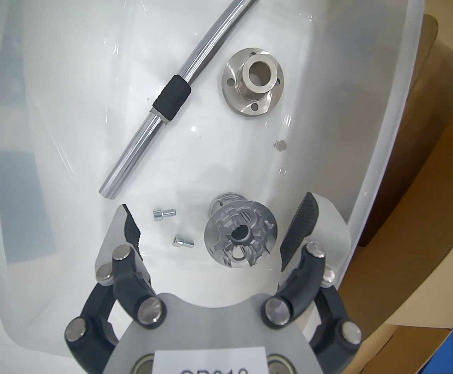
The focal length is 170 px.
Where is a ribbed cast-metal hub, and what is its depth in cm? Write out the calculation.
Location: (227, 230)
Opposite edges: (207, 221), (273, 246)
Size in the image = sqrt((273 - 207)^2 + (246 - 221)^2) = 71 px
Physical size ≈ 4.8 cm
Distance = focal length * physical size / size in the image = 170 * 4.8 / 71 = 11.5 cm
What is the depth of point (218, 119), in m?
0.170
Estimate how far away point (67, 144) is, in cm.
16.1
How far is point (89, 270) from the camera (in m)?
0.184
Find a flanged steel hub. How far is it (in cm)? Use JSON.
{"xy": [244, 88], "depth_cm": 14.6}
